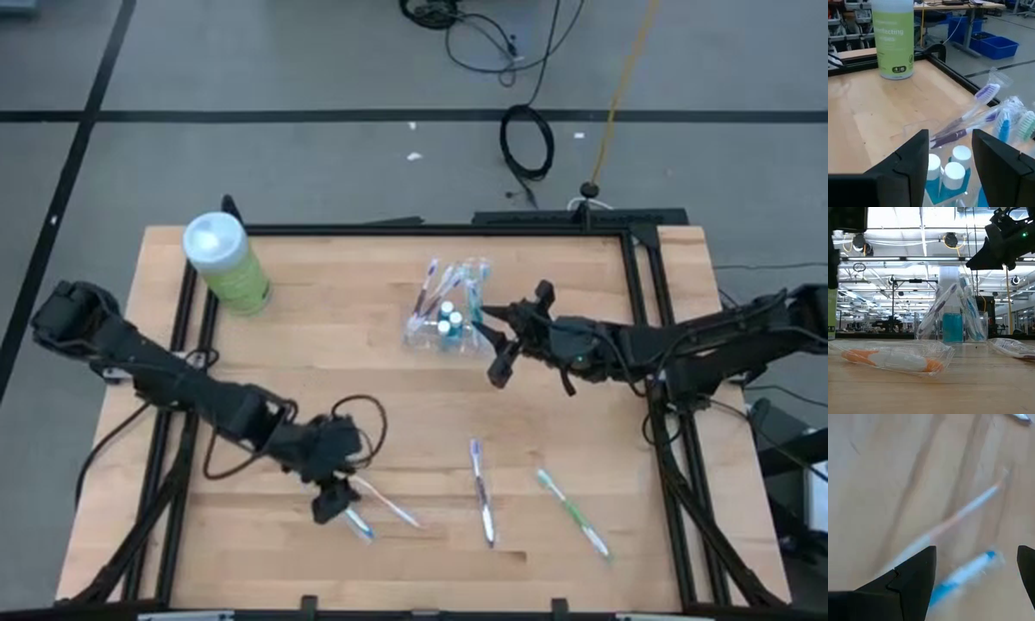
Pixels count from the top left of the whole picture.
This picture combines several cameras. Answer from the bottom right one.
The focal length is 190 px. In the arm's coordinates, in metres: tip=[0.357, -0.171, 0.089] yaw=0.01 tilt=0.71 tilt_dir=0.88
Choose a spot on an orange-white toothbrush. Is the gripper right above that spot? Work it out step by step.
Orange-white toothbrush: at (957, 518)
Where the gripper would land: (926, 552)
Error right in the picture ≈ 0.033 m
Error up in the picture ≈ 0.037 m
Picture right, in the arm's axes = (cos(yaw), sin(yaw)) = (cos(0.01), sin(0.01)) = (1.000, 0.010)
Picture up, in the arm's axes = (-sin(yaw), cos(yaw)) = (-0.010, 1.000)
Move = error right × picture right + error up × picture up = 0.033 × (1.000, 0.010) + 0.037 × (-0.010, 1.000) = (0.033, 0.037) m
New position = tip + move = (0.357, -0.171) + (0.033, 0.037) = (0.390, -0.134) m
Length of the move = √(0.033² + 0.037²) = 0.050 m
Lined up (within 0.02 m)? 0.050 ≥ 0.02, so no
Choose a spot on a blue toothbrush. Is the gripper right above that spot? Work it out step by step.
Blue toothbrush: at (966, 577)
Where the gripper would land: (926, 552)
Error right in the picture ≈ 0.043 m
Error up in the picture ≈ -0.026 m
Picture right, in the arm's axes = (cos(yaw), sin(yaw)) = (cos(0.01), sin(0.01)) = (1.000, 0.010)
Picture up, in the arm's axes = (-sin(yaw), cos(yaw)) = (-0.010, 1.000)
Move = error right × picture right + error up × picture up = 0.043 × (1.000, 0.010) + (-0.026) × (-0.010, 1.000) = (0.043, -0.026) m
New position = tip + move = (0.357, -0.171) + (0.043, -0.026) = (0.400, -0.197) m
Length of the move = √(0.043² + (-0.026)²) = 0.050 m
Lined up (within 0.02 m)? 0.050 ≥ 0.02, so no
